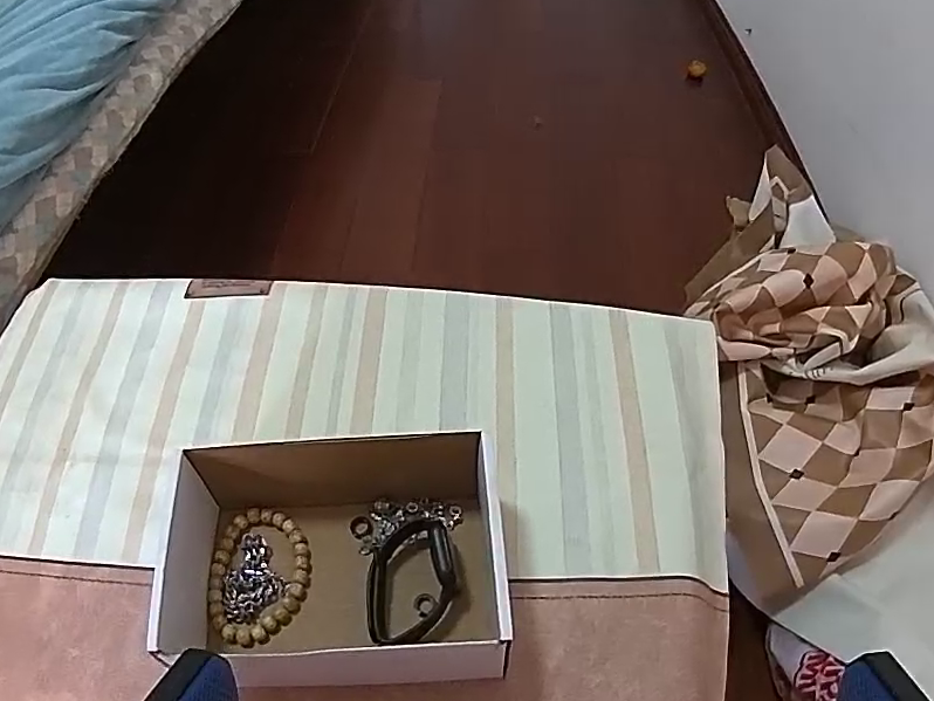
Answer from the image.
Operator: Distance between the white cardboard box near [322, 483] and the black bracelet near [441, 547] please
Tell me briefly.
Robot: Looks like 85 millimeters.
